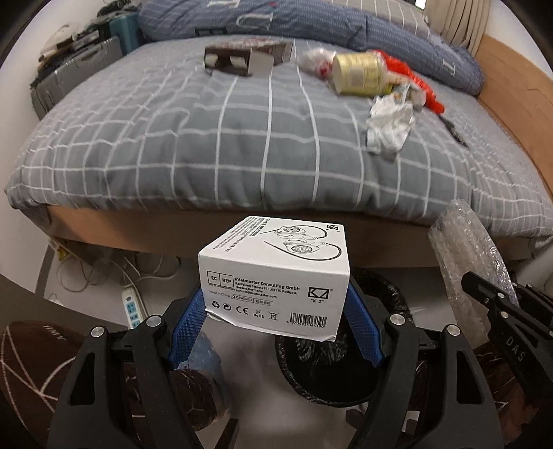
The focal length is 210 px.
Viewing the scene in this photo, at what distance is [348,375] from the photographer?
396 millimetres

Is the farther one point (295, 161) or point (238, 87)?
point (238, 87)

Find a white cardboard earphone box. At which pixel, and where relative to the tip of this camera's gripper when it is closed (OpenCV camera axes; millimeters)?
(277, 276), offset (1, -14, -45)

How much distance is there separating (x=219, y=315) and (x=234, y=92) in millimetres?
240

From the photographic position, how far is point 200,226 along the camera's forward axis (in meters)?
0.293

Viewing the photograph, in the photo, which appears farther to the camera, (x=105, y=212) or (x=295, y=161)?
(x=105, y=212)

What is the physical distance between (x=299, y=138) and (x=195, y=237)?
0.221 m

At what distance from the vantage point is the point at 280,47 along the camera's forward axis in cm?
27.7

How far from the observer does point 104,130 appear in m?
0.191

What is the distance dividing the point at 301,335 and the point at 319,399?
310 mm

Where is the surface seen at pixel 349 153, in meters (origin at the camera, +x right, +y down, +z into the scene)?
(0.074, -0.073, 0.193)

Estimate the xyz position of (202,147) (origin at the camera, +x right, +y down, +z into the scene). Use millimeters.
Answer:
(-71, -78, 190)

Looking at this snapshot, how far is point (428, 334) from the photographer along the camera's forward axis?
0.064 meters

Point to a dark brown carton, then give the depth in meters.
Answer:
[247,59], 0.236 meters

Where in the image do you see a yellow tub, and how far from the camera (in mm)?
[359, 74], 225 mm

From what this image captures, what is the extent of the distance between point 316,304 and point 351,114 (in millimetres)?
223

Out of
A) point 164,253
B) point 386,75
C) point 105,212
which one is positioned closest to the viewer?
point 386,75

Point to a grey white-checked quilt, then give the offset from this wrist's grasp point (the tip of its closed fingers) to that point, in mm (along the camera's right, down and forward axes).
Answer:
(214, 138), offset (-58, -121, 59)

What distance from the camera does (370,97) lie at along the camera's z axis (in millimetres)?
256

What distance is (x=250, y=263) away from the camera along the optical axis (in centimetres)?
8.8

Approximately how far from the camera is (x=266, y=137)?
19.1 cm
